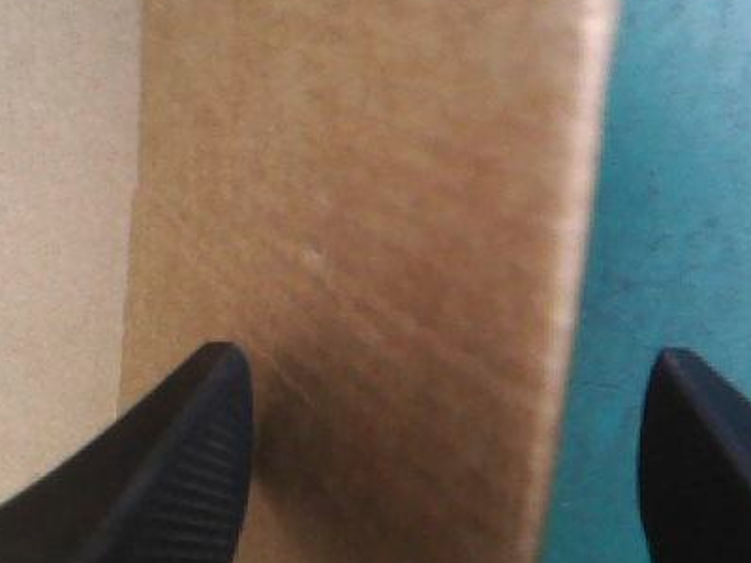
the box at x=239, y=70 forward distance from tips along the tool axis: 22mm
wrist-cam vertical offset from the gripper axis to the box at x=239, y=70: 40mm up
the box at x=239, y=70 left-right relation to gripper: left
